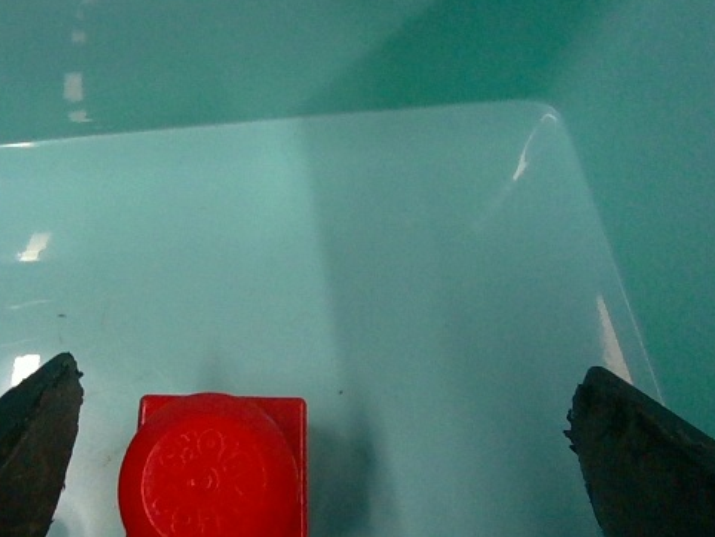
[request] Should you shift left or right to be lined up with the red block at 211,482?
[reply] left
